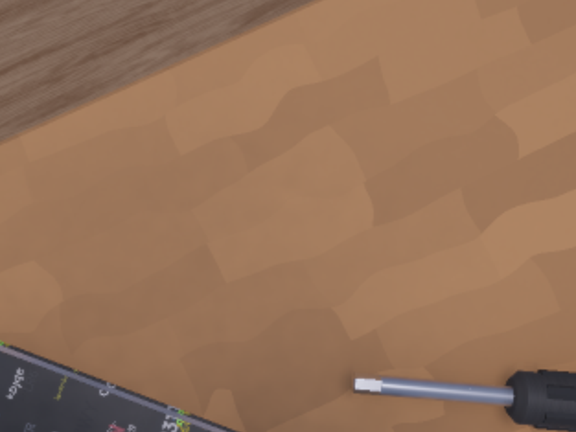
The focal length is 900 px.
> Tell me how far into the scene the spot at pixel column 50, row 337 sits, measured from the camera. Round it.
34 centimetres
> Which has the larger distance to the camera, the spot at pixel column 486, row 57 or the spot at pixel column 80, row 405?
the spot at pixel column 486, row 57
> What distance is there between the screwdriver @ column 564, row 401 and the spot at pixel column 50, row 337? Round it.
19 centimetres
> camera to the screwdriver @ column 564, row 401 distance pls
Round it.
34 centimetres
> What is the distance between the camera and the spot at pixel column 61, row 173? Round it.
35 centimetres
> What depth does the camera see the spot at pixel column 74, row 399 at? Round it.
31 centimetres
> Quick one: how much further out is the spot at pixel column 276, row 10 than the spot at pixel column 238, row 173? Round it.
82 centimetres
